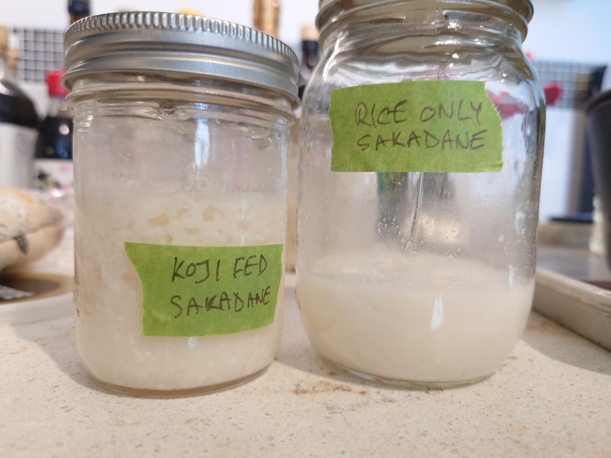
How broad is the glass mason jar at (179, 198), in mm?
about 76 millimeters
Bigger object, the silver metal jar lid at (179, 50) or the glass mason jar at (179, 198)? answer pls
the glass mason jar
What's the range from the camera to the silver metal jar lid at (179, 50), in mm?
about 223 millimeters
